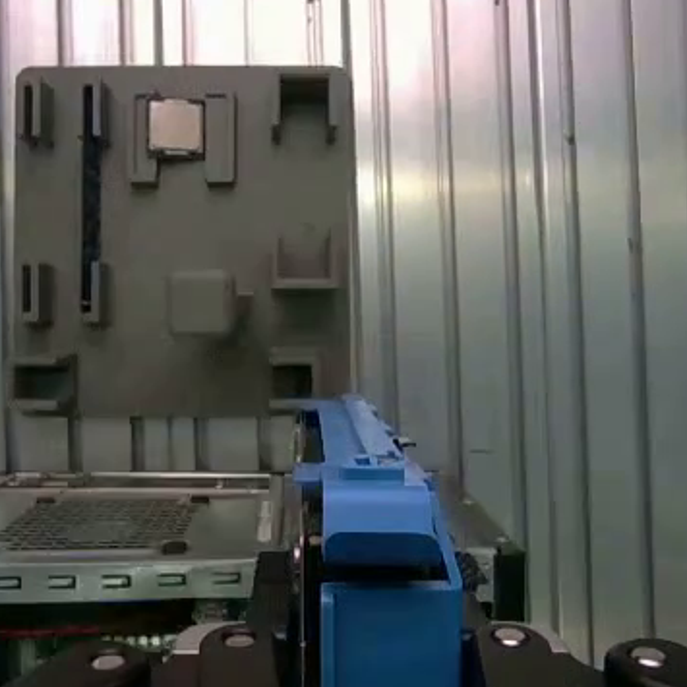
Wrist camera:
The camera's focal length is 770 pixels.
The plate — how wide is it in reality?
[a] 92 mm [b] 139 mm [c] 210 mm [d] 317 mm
[c]

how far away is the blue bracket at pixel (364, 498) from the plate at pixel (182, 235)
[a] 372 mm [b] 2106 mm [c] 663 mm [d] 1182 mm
[a]

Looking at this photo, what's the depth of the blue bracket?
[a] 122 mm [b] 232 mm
[a]

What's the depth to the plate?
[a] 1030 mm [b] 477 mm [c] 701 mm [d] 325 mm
[b]

